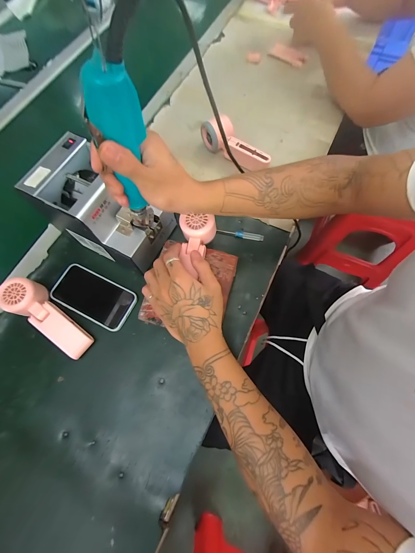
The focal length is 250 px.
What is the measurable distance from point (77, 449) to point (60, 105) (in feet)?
3.416

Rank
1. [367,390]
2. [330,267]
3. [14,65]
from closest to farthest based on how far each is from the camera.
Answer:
[367,390] → [14,65] → [330,267]

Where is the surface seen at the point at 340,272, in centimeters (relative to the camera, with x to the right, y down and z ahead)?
(60.9, -1.7, 112.8)

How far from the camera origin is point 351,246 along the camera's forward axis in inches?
51.74

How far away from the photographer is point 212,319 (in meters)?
0.335

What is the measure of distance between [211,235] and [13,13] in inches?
47.14

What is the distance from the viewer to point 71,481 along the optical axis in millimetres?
353

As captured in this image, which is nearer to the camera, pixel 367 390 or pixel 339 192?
pixel 367 390

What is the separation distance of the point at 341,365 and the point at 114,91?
1.377ft

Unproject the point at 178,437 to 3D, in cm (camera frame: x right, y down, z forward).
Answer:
(-4.3, 24.0, 36.5)

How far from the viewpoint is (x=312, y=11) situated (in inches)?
22.69

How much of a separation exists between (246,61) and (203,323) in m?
0.744

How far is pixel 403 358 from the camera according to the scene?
0.827ft

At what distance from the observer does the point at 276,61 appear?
65.3cm

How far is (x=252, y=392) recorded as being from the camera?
12.30 inches

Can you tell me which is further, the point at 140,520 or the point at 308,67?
the point at 308,67

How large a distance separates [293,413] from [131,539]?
0.315 metres

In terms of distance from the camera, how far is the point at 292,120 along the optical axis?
55.7 cm

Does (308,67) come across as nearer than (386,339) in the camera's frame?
No

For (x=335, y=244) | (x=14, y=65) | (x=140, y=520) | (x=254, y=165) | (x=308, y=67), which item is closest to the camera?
(x=140, y=520)

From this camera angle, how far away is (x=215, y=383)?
12.37 inches

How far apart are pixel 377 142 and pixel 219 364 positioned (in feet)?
2.284

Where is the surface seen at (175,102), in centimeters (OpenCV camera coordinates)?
(-7.9, -42.7, 60.3)
